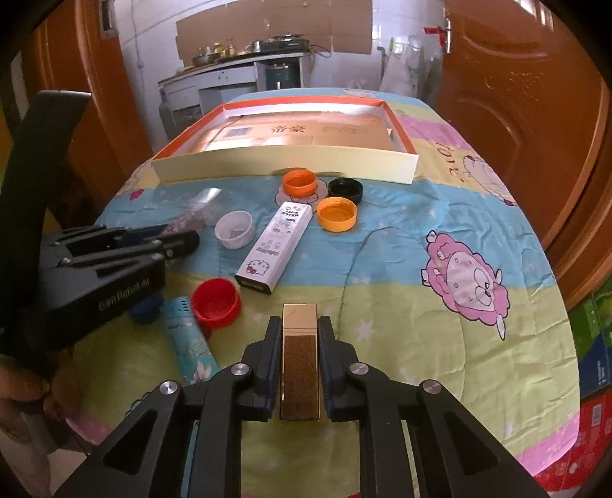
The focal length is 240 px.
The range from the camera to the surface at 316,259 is 16.0 centimetres.
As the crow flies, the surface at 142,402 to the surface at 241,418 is 3.4 centimetres.
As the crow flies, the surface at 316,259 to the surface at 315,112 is 32.5 centimetres.
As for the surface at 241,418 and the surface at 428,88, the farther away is the surface at 428,88.
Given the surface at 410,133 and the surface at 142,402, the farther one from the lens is the surface at 410,133.
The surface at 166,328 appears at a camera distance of 12.7 centimetres.
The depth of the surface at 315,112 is 35.4 centimetres.
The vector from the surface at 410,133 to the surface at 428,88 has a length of 139.8 centimetres.
